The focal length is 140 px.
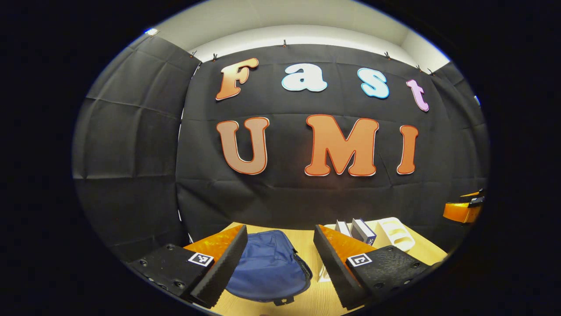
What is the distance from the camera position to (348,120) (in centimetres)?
58.3

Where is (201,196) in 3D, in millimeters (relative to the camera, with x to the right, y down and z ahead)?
(-498, 258, 766)

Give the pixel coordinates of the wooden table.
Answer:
(307, 300)

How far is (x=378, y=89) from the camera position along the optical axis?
499 millimetres

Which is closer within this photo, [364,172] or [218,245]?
[218,245]

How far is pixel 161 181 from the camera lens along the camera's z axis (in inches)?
24.51

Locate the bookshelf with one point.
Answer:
(396,232)

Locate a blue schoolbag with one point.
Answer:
[266, 267]

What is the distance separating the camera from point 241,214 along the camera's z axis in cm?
80.5

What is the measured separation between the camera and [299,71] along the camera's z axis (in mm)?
598

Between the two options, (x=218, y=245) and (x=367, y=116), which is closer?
(x=218, y=245)

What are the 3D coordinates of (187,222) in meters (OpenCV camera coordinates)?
(-0.658, 0.498, 0.749)

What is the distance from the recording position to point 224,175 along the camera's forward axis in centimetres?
75.0

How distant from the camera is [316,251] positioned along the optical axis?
52.2 cm

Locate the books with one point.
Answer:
(363, 231)

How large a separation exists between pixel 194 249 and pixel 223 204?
2.653 ft

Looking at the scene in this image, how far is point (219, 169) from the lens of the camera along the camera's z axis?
750 millimetres

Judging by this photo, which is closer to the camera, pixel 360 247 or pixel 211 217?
pixel 360 247

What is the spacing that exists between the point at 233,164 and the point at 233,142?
0.13 m

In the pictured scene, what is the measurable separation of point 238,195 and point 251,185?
0.11 meters

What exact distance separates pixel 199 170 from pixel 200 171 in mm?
11
